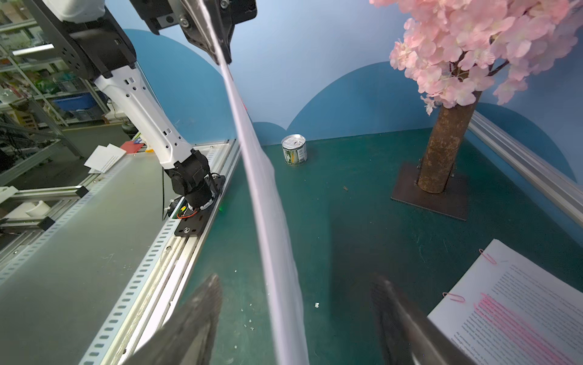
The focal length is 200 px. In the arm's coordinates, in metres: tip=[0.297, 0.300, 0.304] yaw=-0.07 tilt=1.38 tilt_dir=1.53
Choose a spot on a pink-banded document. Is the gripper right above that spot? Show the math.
Pink-banded document: pixel (511, 310)
Spot straight below the gripper: below the image
Gap right in the image ≈ 0.301 m
Gap up in the image ≈ 0.084 m
Image right, in the arm's axes = (cos(yaw), sin(yaw)) = (cos(-0.07), sin(-0.07)) = (0.998, -0.070)
Image up, in the arm's axes = (-sin(yaw), cos(yaw)) = (0.070, 0.998)
Move = gap right × image right + gap up × image up = 0.301 × (0.998, -0.070) + 0.084 × (0.070, 0.998) = (0.306, 0.063) m
New position = tip + move = (0.297, 0.300) + (0.306, 0.063) = (0.603, 0.363) m
Length of the move = √(0.306² + 0.063²) = 0.312 m
Lined up (within 0.02 m)? 0.312 ≥ 0.02, so no
